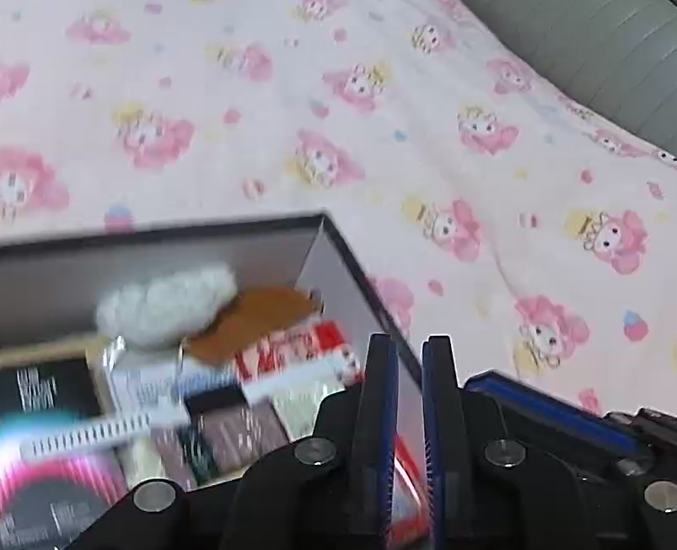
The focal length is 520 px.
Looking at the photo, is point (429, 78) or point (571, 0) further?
point (571, 0)

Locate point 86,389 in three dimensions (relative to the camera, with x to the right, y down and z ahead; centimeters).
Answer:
(-16.1, 7.5, 29.8)

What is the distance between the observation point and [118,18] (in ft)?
1.92

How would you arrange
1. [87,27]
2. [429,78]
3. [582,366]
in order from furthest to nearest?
[429,78]
[87,27]
[582,366]

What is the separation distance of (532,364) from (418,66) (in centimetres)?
44.9

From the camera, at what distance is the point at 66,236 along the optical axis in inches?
11.33

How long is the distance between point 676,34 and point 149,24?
85.8 cm

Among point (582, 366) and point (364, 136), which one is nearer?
point (582, 366)

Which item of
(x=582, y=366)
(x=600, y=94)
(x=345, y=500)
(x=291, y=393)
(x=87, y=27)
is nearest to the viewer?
(x=345, y=500)

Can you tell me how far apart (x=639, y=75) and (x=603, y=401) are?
23.70 inches

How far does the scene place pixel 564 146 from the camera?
1.992 feet

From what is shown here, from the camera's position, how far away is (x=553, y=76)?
850 millimetres

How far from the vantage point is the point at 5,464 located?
0.804ft

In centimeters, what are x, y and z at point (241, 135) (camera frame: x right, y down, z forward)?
(-10.7, -14.8, 54.1)

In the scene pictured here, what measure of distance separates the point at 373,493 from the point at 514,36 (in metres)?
1.02

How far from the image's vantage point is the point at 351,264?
37.0 centimetres

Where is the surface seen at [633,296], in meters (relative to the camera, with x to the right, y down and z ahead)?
(0.312, 0.029, 0.490)

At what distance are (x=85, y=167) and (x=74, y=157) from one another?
0.67 inches

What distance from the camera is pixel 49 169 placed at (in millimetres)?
414

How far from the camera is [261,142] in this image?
546 mm

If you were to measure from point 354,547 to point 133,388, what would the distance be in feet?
0.92

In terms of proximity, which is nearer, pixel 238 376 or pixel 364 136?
pixel 238 376

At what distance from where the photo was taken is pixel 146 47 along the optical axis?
57.0cm
